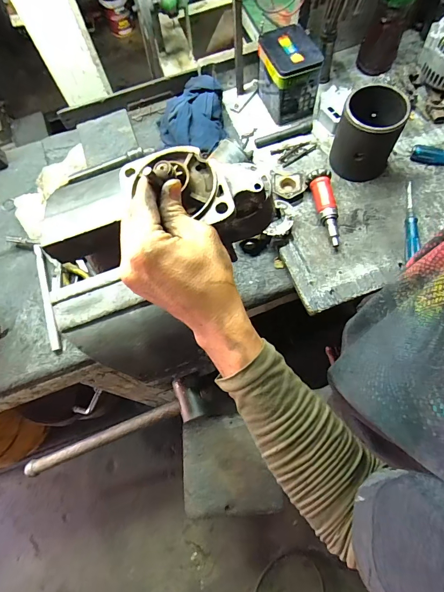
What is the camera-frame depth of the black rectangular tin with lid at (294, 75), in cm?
73.1
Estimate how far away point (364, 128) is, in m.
0.591
